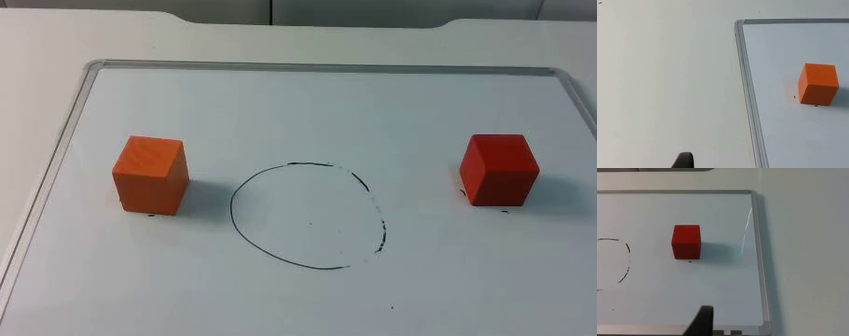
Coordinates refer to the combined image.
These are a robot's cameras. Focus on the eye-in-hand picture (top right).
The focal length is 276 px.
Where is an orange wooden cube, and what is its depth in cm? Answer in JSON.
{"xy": [817, 84], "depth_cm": 43.5}
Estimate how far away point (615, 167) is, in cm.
40.5
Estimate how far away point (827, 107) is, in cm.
47.3
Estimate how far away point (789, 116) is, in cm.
46.1
